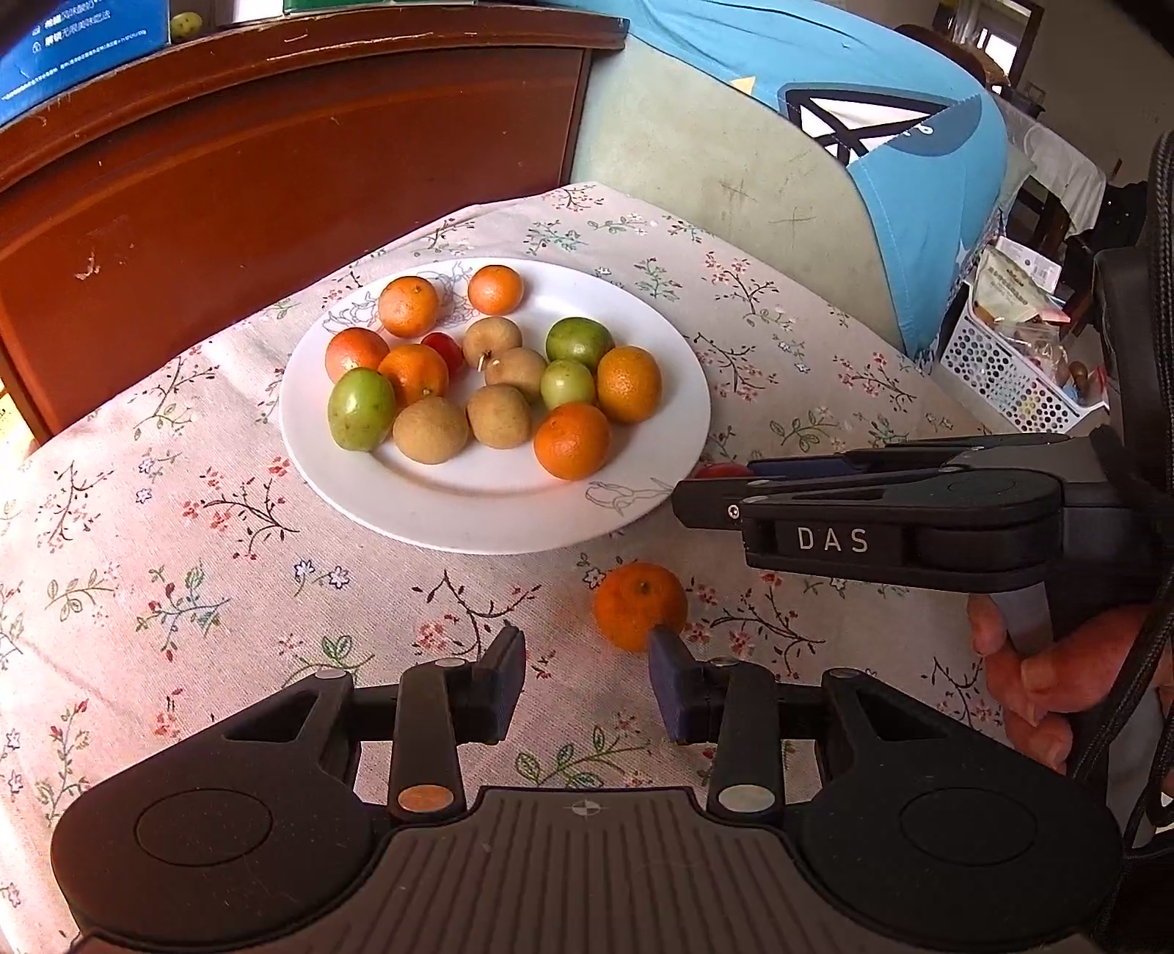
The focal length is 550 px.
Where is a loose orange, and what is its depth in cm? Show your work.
Position in the image: (639, 606)
Endpoints: (597, 626), (680, 581)
Size in the image = sqrt((680 - 597)**2 + (626 - 581)**2) = 94 px
Real size ~ 3.2 cm
Depth = focal length * real size / size in the image = 550 * 3.2 / 94 = 18.7 cm
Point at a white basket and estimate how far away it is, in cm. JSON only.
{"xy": [1013, 375], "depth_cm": 90.0}
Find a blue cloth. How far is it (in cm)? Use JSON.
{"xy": [918, 147], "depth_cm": 24.2}
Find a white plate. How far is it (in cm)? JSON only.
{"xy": [682, 398], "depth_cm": 25.6}
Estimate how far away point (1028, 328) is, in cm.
82.8
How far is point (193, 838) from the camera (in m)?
0.043
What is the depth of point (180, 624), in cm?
16.0
